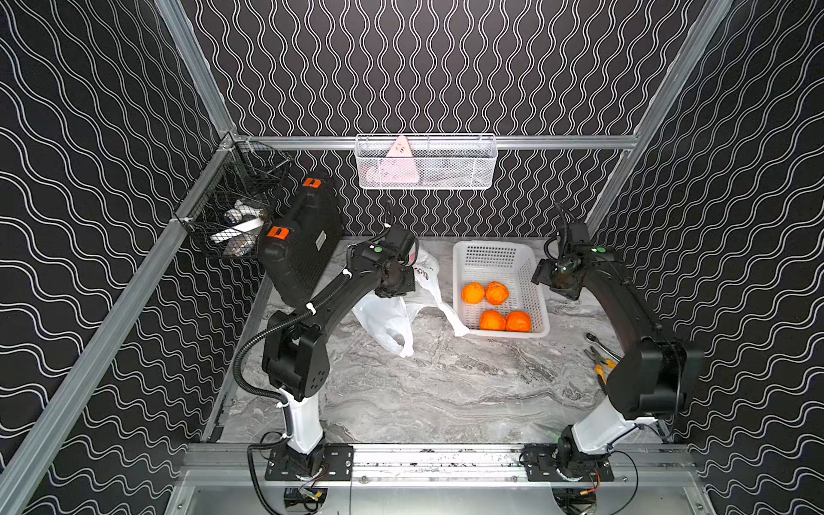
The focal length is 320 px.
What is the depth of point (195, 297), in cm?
80.3
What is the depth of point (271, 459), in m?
0.759
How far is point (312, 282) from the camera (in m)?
1.037
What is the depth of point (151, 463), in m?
0.666
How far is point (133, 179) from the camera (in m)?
0.613
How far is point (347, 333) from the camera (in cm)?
97.7
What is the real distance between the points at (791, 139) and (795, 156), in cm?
3.3
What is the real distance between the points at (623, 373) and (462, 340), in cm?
51.4
